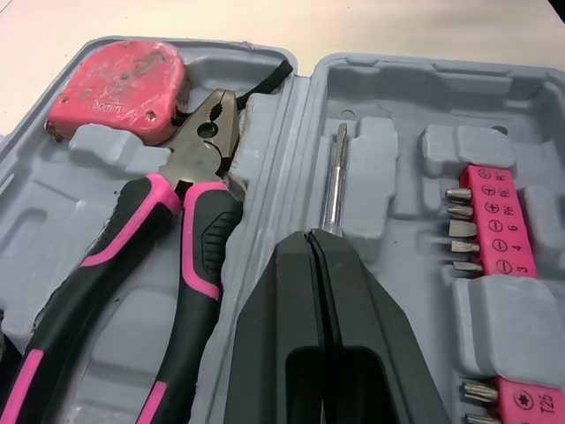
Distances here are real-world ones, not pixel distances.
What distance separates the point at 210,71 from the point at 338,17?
0.334ft

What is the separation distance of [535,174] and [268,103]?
0.12 meters

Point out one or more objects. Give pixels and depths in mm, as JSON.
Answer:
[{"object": "pink-and-black pliers", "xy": [191, 189], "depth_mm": 132}, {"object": "small screwdriver", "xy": [336, 182], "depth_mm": 135}, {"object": "pink tape measure", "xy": [120, 87], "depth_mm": 168}]

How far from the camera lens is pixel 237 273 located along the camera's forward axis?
0.11 metres

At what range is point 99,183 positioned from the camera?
0.498ft

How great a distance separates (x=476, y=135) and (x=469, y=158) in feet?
0.04

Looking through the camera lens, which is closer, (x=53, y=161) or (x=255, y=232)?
(x=255, y=232)

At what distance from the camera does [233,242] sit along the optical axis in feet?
0.40

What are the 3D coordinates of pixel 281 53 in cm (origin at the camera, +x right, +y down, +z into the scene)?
(0.0, -8.1, 17.2)

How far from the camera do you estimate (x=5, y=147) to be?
0.15 m

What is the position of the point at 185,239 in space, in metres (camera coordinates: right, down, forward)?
(-0.033, 0.009, 0.121)

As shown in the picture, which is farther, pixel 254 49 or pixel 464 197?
pixel 254 49

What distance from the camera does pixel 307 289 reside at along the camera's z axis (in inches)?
2.64

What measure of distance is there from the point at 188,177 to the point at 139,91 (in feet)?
0.20

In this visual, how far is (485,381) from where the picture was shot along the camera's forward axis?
102 mm

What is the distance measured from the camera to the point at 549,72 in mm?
152

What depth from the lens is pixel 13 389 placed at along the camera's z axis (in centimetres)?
9.7
